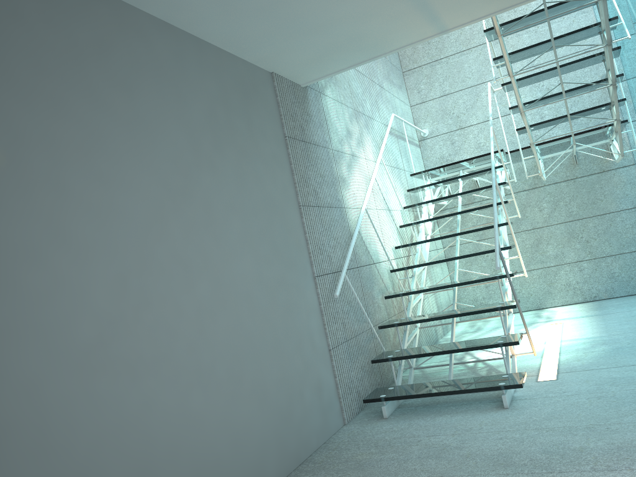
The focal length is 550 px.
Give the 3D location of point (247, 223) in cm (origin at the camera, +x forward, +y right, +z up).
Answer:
(256, -33, -2)

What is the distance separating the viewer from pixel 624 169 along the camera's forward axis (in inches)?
207

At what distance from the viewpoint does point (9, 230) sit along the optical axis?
1475 mm

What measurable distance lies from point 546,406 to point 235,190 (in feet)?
5.78

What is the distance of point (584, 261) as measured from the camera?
542cm

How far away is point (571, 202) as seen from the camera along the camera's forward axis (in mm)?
5465

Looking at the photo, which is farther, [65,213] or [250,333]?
[250,333]

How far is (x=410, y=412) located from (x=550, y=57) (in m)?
4.16

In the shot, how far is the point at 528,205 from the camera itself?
5630 millimetres

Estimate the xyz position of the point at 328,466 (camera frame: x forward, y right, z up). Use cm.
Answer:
(239, 4, -107)

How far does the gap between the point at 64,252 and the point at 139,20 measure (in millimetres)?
1053

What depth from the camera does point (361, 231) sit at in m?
3.85

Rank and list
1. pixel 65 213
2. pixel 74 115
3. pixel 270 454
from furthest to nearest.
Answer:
pixel 270 454 > pixel 74 115 > pixel 65 213

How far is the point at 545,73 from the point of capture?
163 inches

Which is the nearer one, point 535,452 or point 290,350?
point 535,452

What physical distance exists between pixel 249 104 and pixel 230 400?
1.47 m

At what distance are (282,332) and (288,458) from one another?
1.81 feet

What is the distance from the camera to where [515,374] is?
2.83m

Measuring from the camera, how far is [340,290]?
329cm

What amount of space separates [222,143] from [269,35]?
604 millimetres

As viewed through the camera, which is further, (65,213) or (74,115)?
(74,115)

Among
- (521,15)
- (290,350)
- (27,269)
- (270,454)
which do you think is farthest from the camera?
(521,15)

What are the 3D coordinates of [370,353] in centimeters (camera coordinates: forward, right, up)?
(349, 33, -85)
